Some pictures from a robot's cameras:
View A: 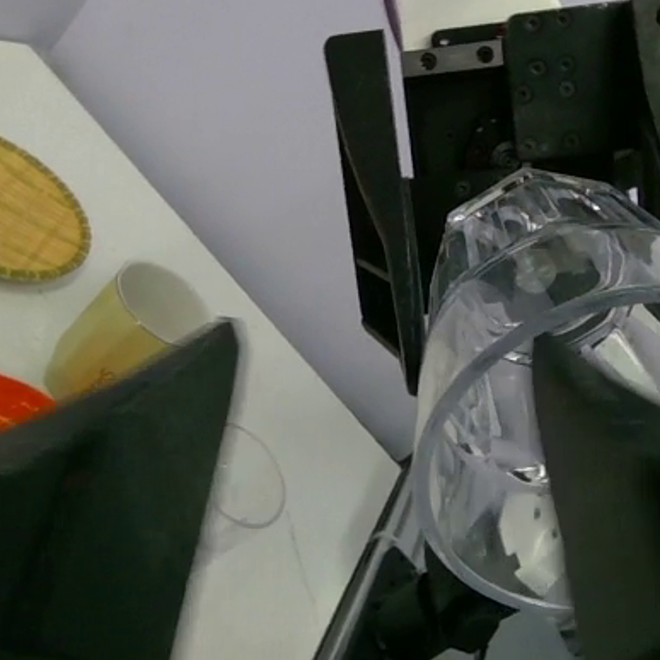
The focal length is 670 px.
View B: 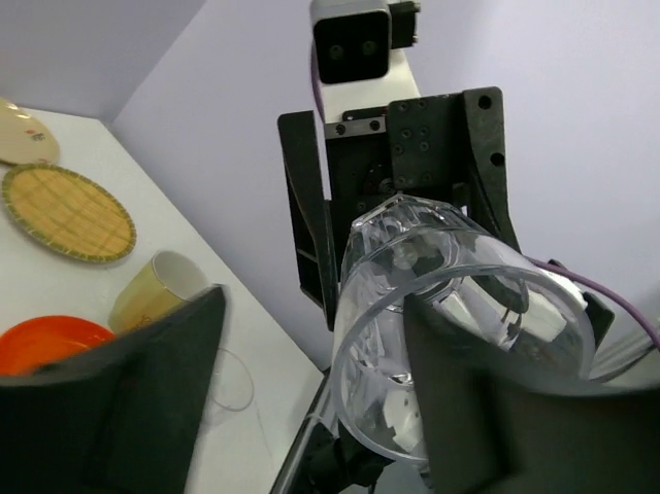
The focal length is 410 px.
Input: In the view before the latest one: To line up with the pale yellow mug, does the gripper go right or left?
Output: Left.
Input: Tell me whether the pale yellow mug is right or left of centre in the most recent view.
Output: Left.
